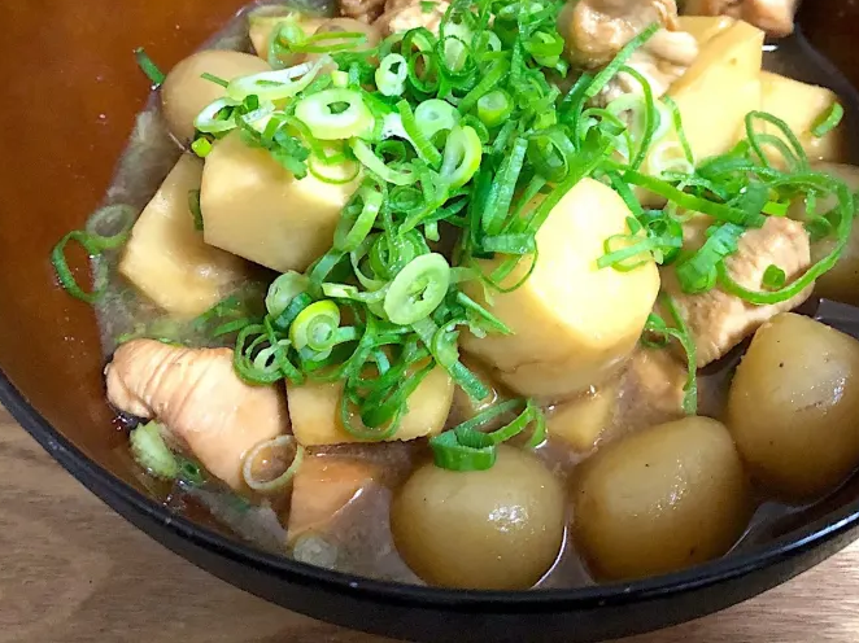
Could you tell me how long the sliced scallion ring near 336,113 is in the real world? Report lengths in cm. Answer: Approx. 1.2 centimeters
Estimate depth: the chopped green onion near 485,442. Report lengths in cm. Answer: Approx. 20.4 centimeters
